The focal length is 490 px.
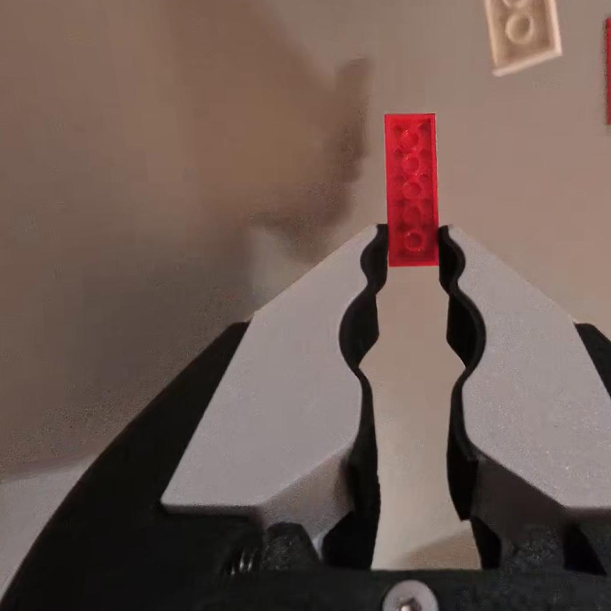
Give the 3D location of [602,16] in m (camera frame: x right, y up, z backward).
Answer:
(0.136, 0.135, -0.193)

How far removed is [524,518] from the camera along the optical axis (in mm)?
64

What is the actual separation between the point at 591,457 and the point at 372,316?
5.6 cm

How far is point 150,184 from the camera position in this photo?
6.12 inches

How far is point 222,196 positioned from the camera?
0.532ft

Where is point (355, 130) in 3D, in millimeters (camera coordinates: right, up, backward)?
(19, 63, -170)

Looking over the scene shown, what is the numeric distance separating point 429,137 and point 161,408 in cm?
10.5

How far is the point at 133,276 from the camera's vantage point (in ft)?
0.53

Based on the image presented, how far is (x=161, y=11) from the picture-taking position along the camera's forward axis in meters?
0.15

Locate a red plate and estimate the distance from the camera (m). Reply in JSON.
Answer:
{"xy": [411, 183], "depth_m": 0.144}

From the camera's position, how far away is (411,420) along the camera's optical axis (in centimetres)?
20.4

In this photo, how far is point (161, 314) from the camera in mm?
165

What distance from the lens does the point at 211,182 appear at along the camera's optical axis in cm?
16.0
